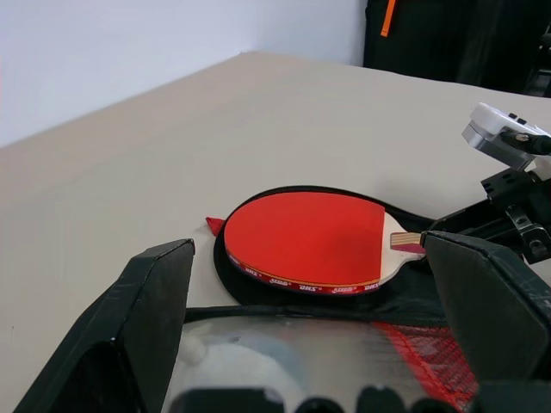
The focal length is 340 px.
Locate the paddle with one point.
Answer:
(310, 236)

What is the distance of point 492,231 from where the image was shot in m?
0.233

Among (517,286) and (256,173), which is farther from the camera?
(256,173)

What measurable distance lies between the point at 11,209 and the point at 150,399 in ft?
1.365

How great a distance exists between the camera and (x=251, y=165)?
1.372ft

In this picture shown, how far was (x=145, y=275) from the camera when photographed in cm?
7.2

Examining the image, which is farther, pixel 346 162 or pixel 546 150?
pixel 346 162

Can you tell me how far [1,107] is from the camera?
20.11 inches

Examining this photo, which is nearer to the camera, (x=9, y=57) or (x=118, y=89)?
(x=9, y=57)

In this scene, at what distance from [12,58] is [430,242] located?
2.083ft

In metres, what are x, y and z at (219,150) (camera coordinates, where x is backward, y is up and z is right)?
(-0.454, 0.079, -0.076)

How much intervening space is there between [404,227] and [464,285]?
0.810ft

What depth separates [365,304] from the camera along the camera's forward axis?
257 millimetres

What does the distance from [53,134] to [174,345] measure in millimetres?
572

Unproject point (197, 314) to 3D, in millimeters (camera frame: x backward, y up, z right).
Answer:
(-253, -79, -58)

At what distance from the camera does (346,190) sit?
364mm

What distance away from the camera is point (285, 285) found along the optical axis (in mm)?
260

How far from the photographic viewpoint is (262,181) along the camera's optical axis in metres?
0.391
